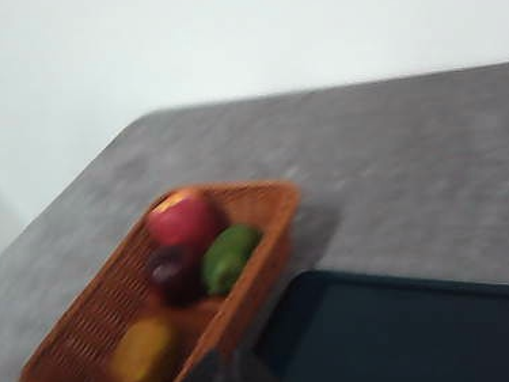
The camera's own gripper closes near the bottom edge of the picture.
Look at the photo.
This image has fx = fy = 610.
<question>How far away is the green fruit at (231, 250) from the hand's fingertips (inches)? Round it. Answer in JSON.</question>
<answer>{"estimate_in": 18}</answer>
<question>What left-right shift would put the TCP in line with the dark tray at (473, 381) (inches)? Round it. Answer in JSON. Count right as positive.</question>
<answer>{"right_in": 7}</answer>
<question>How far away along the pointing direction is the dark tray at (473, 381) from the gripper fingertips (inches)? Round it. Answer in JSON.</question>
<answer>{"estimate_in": 10}</answer>
